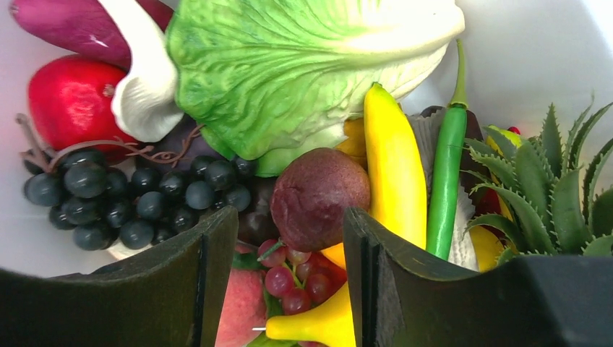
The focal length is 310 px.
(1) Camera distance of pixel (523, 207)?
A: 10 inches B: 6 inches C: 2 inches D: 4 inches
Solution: B
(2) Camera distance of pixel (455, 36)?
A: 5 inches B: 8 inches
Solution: B
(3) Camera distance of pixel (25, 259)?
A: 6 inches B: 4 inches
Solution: A
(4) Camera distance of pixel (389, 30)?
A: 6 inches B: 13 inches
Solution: A
